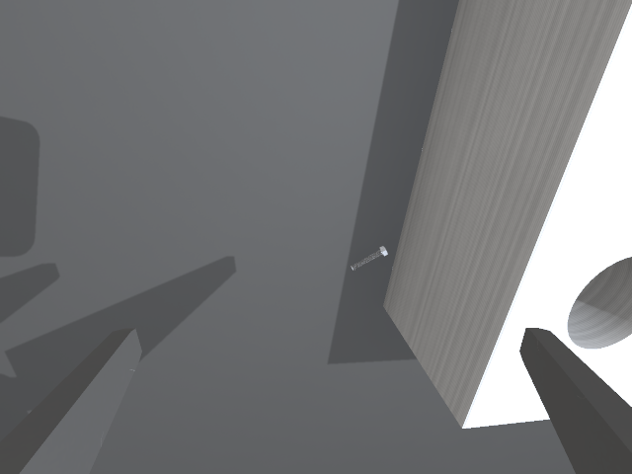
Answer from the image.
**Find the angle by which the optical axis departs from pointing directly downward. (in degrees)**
29°

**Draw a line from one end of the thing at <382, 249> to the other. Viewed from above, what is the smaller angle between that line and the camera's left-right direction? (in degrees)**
26°

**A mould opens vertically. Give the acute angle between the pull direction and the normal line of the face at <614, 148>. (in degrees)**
0°

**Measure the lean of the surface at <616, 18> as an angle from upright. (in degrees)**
0°

